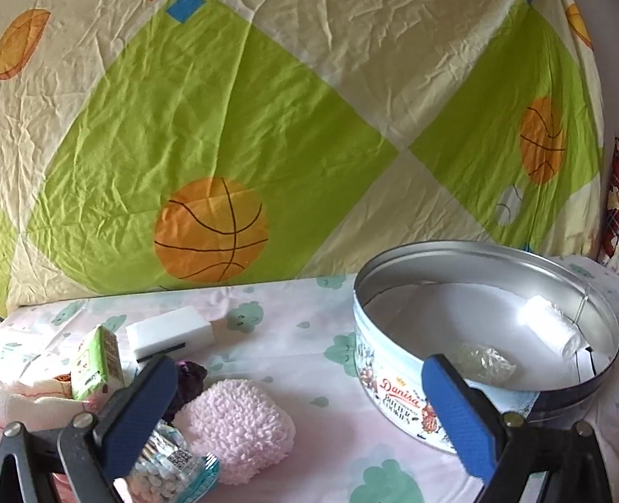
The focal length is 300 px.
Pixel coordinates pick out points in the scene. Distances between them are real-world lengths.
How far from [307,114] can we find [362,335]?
0.797ft

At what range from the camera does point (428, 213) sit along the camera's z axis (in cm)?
40.9

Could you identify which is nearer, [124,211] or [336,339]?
[336,339]

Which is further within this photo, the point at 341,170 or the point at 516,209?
the point at 516,209

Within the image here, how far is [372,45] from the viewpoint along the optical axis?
28.9cm

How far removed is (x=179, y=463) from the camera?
115 millimetres

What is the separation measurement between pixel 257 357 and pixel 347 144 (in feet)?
0.843

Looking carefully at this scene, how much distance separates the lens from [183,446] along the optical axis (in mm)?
133

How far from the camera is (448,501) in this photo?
113mm

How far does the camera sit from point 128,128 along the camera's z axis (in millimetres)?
278

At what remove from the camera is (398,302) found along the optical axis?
1.065ft

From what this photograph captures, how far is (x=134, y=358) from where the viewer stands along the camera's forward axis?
0.255 metres

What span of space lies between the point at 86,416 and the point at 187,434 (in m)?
0.110

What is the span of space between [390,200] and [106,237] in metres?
0.386

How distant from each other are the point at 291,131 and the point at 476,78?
284 mm

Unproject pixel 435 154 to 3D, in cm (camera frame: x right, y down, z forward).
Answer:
(17.7, -13.7, 37.1)

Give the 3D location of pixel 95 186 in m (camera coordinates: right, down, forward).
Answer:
(-0.268, -0.089, 0.294)

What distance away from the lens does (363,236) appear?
0.408m

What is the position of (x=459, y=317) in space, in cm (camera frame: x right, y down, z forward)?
(16.9, 7.1, 29.3)

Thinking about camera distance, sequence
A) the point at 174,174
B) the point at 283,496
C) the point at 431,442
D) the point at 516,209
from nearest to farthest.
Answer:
1. the point at 283,496
2. the point at 431,442
3. the point at 174,174
4. the point at 516,209

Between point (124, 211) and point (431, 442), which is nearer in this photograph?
point (431, 442)

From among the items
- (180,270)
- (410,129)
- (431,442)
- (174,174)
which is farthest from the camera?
(180,270)

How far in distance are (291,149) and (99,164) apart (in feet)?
0.791
